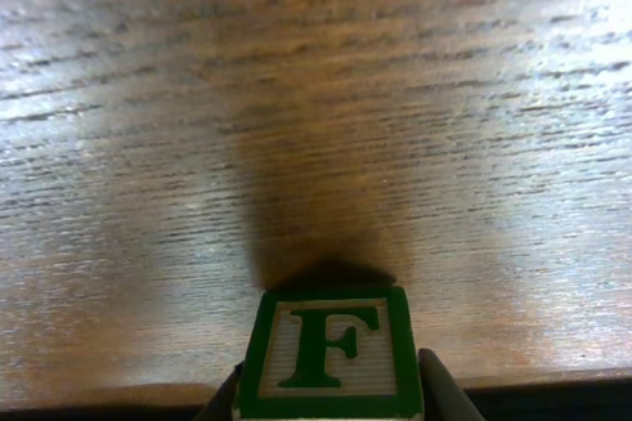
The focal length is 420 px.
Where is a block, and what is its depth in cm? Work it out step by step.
Position in the image: (328, 407)
Endpoints: (242, 375), (417, 375)
Size in pixels = 417 − 242 = 175 px
True size ≈ 2.9 cm
Depth = focal length × true size / size in pixels = 420 × 2.9 / 175 = 7.0 cm
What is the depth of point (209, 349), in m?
0.12
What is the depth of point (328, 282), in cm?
8.8
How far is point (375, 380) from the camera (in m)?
0.07
